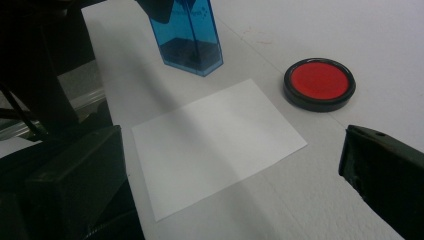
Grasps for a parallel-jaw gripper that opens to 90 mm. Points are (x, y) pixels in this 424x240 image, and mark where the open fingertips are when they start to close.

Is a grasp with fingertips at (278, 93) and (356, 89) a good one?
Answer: Yes

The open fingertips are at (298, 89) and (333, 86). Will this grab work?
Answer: No

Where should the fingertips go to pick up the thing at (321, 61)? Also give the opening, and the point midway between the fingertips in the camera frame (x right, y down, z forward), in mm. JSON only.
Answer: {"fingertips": [[275, 76], [363, 98]], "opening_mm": 90, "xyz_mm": [112, -35, 232]}

